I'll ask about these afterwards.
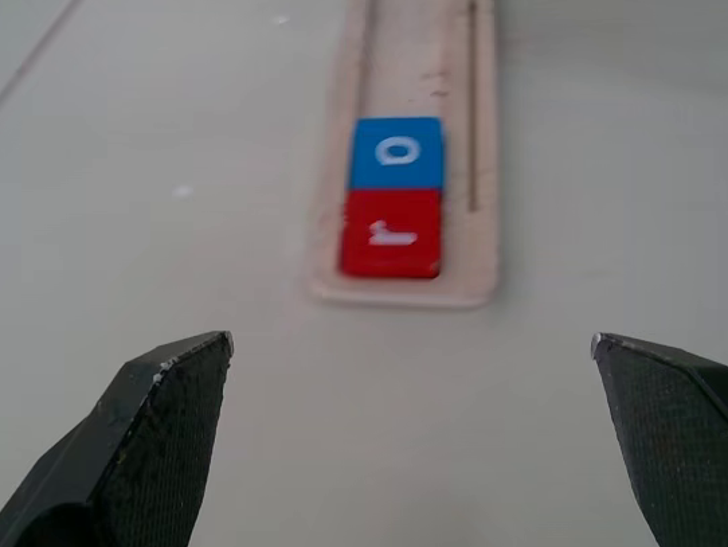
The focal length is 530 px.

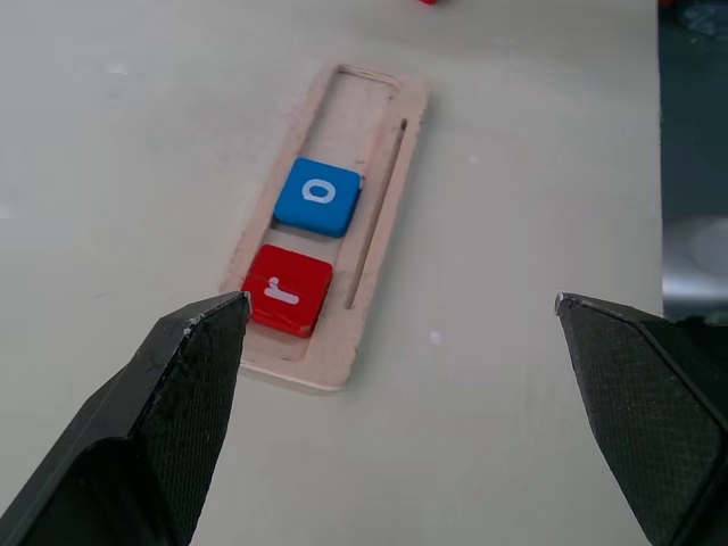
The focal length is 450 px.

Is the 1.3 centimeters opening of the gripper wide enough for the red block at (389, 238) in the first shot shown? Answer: no
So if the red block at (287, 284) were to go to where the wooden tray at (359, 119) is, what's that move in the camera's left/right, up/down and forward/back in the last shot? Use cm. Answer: right: 2.8 centimeters, up: 8.2 centimeters and forward: 4.9 centimeters
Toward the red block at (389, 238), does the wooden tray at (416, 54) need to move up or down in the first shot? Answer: down
